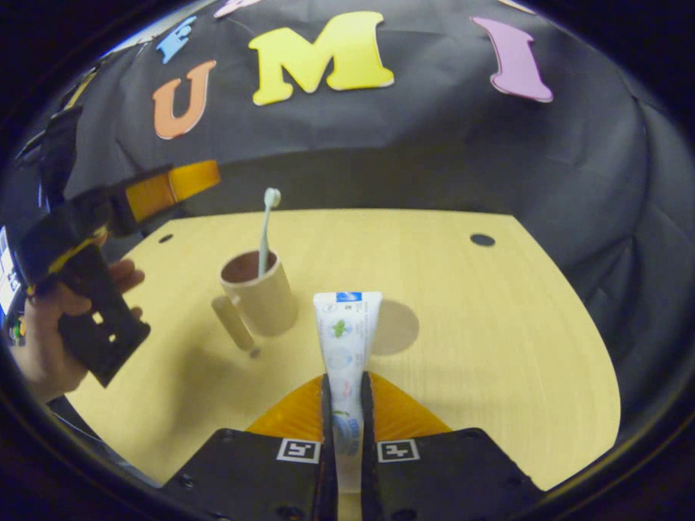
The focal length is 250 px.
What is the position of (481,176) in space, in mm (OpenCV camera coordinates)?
(308, -224, 478)

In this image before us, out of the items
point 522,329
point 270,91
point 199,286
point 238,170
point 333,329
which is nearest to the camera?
point 333,329

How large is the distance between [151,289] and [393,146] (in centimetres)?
61.1

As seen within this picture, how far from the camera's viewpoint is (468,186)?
0.503 metres

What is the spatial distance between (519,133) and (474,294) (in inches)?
17.15

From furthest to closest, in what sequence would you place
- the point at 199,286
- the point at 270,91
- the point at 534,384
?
the point at 270,91
the point at 199,286
the point at 534,384

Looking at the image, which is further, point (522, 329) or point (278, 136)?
point (278, 136)

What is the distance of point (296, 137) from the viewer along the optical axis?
1.682ft

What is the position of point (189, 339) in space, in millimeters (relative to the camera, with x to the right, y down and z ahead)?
(-215, 119, 267)

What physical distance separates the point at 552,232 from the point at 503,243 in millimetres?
258

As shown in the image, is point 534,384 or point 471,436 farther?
point 534,384

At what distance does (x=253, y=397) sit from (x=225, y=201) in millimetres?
617

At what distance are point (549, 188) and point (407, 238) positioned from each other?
0.414 metres

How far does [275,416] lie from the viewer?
8.5 centimetres

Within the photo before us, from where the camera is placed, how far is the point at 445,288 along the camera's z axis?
12.83 inches

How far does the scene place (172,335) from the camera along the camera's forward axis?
27.3 cm

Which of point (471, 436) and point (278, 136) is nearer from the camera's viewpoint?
point (471, 436)

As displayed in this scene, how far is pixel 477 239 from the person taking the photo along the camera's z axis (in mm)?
435

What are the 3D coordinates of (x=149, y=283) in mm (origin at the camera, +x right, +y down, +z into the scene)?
(-410, 48, 385)

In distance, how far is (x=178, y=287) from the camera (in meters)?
0.366

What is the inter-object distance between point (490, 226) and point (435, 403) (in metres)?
0.447

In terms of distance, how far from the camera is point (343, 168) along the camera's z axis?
21.16 inches

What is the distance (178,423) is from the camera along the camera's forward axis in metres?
0.158
